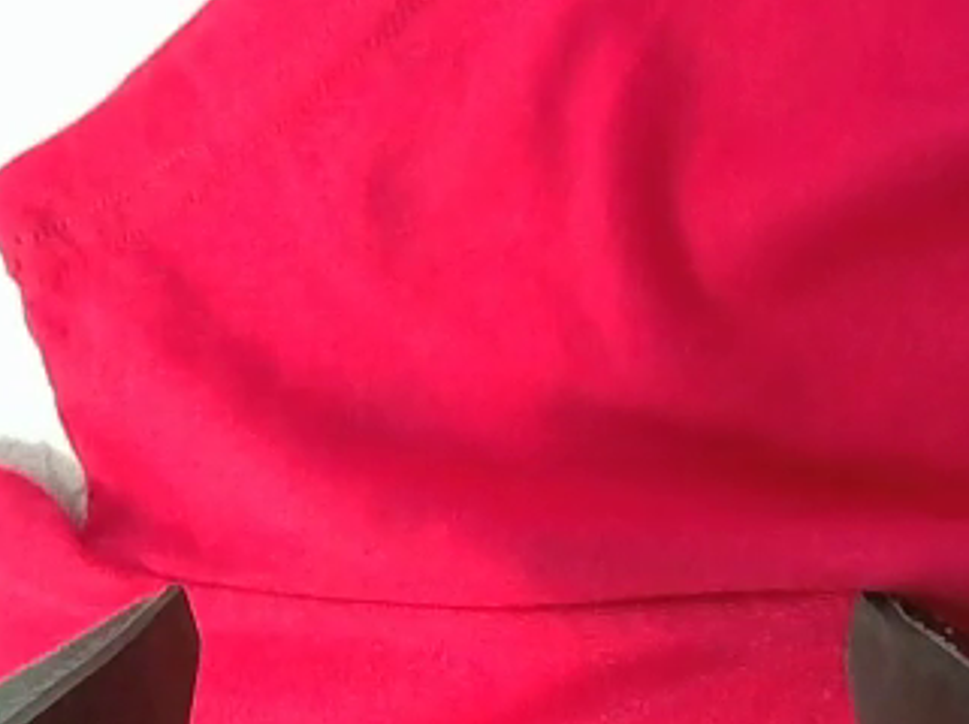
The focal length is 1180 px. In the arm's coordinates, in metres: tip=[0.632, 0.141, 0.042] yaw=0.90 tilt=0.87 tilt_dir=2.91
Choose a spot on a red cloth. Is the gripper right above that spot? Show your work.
Red cloth: at (617, 260)
Spot straight below the gripper: (575, 600)
Error right in the picture: about 0.007 m
Error up in the picture: about 0.046 m
Picture right, in the arm's axes = (cos(yaw), sin(yaw)) = (cos(0.90), sin(0.90)) = (0.622, 0.783)
Picture up, in the arm's axes = (-sin(yaw), cos(yaw)) = (-0.783, 0.622)
Move = error right * picture right + error up * picture up = 0.007 * (0.622, 0.783) + 0.046 * (-0.783, 0.622) = (-0.032, 0.034) m
Goal = tip + move = (0.632, 0.141) + (-0.032, 0.034) = (0.600, 0.175) m
Distance to move = sqrt((-0.032)^2 + 0.034^2) = 0.047 m
Lined up (within 0.02 m)? 0.047 >= 0.02, so no
